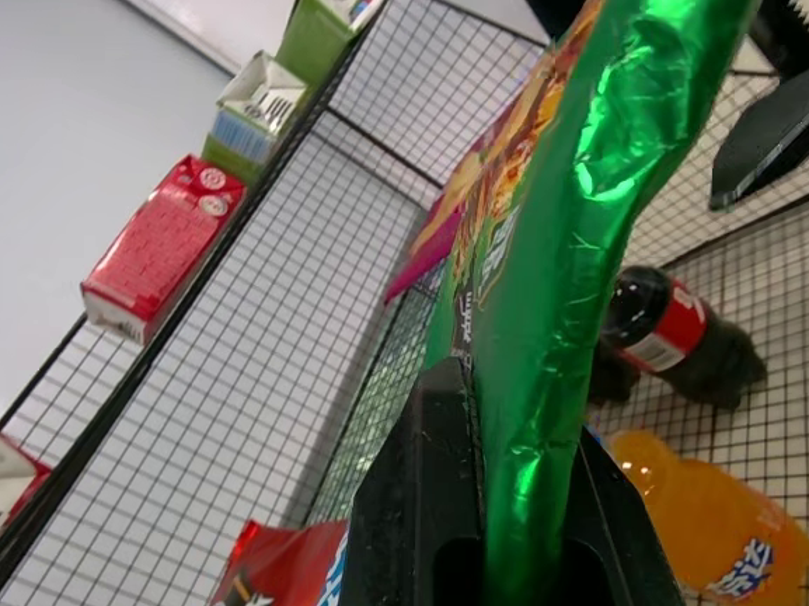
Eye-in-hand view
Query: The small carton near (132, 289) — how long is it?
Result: 4 in.
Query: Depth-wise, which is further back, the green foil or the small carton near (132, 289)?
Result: The small carton.
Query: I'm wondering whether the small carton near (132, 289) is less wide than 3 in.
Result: Yes.
